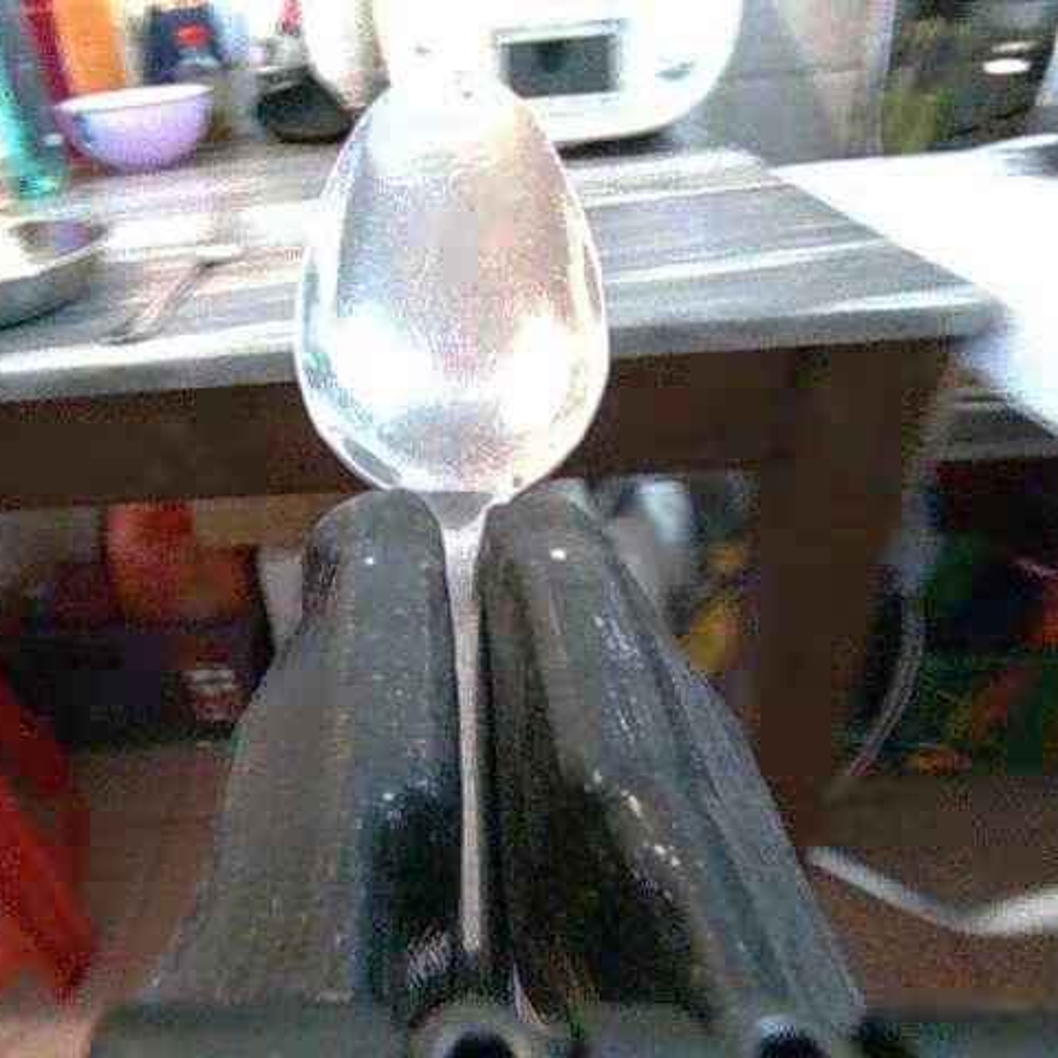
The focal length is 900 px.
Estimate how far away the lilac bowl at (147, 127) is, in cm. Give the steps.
True size ~ 12.6 cm
Edge pixels: (71, 138), (207, 119)
Apparent size = sqrt((207 - 71)**2 + (138 - 119)**2) = 137 px
Distance = focal length * true size / apparent size = 900 * 12.6 / 137 = 82.8 cm
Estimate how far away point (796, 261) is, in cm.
45.1
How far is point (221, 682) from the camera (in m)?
1.170
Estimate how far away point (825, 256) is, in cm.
45.1
